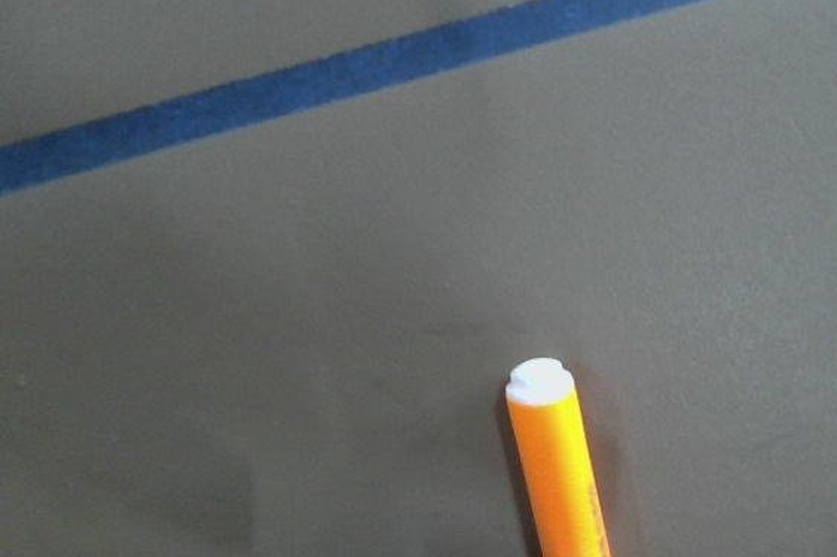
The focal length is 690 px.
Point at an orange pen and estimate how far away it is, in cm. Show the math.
Location: (559, 477)
Opposite edges: (522, 468), (589, 453)
Size in the image = √((589 - 522)² + (468 - 453)²) = 69 px
Actual size ≈ 1.6 cm
Depth = focal length × actual size / size in the image = 690 × 1.6 / 69 = 16.0 cm
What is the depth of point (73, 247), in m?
0.15
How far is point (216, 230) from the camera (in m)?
0.16
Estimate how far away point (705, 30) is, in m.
0.16
